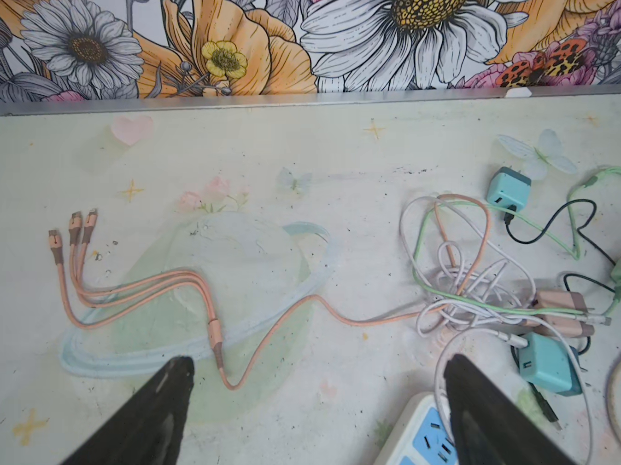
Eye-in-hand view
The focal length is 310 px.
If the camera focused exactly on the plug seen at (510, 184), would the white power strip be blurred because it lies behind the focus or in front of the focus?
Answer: in front of the focus
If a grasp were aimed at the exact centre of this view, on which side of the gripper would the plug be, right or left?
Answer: right
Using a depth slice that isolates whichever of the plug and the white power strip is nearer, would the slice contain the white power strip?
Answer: yes
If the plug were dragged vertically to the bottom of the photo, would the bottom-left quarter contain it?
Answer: no
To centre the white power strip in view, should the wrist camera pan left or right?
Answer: right
